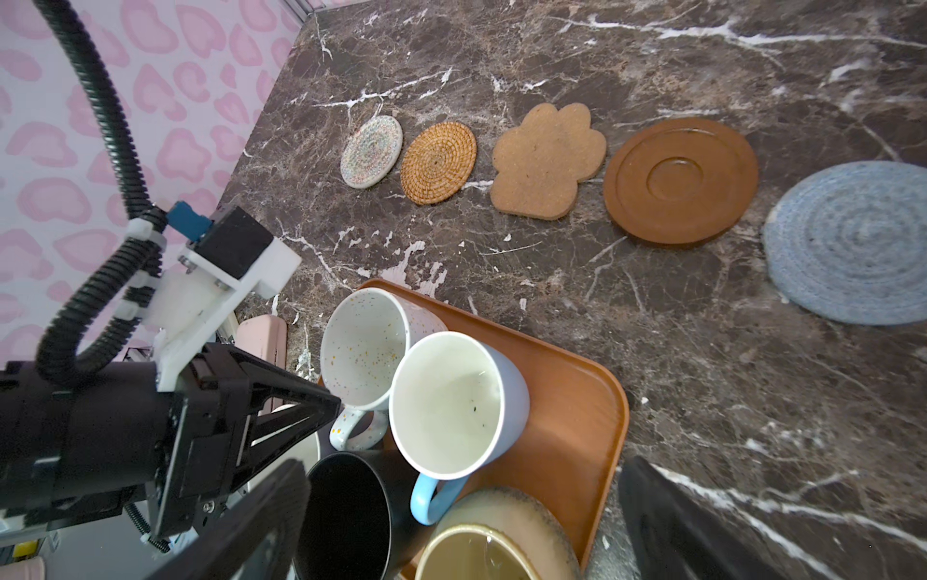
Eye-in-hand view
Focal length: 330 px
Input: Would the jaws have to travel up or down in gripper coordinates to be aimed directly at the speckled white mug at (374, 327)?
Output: It's down in the gripper's frame.
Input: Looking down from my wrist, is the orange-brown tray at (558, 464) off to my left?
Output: no
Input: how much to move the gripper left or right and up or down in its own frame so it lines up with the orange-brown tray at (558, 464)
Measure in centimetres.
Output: Move 8.0cm right and 14.5cm down.
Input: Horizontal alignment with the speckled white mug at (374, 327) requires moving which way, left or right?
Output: My answer: left.
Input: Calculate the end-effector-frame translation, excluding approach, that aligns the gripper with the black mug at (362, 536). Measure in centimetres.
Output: The offset is 7.6cm left and 18.9cm down.
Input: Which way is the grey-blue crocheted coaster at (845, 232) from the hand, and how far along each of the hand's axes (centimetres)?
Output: I'd say 26.2cm right, 2.2cm up and 14.8cm forward.
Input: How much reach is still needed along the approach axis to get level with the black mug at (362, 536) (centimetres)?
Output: 8.6cm or so.
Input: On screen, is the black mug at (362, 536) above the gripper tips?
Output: No.
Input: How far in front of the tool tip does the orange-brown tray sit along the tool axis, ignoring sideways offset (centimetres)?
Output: 11.1cm or so.
